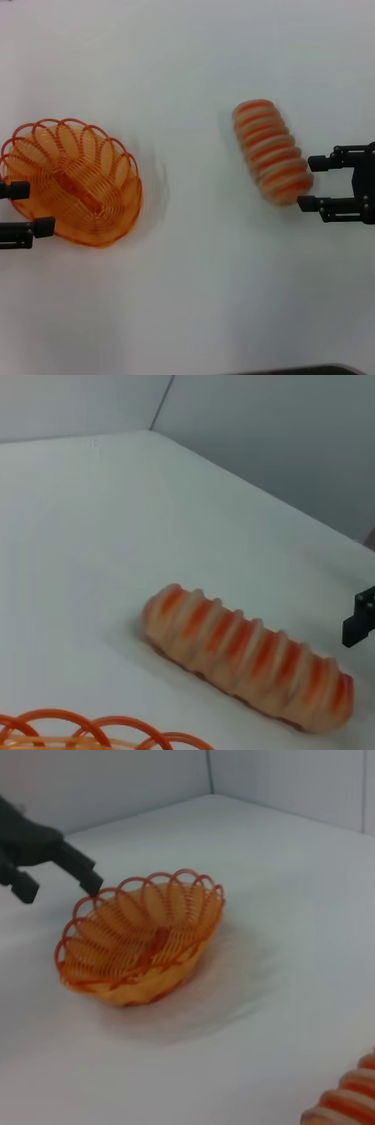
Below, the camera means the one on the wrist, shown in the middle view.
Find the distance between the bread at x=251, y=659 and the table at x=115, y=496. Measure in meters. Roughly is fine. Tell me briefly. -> I get 0.28 meters.
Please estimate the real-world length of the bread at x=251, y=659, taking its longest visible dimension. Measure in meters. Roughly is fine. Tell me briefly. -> I'd put the bread at x=251, y=659 at 0.14 meters.
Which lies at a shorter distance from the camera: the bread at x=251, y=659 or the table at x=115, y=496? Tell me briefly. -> It looks like the bread is nearer.
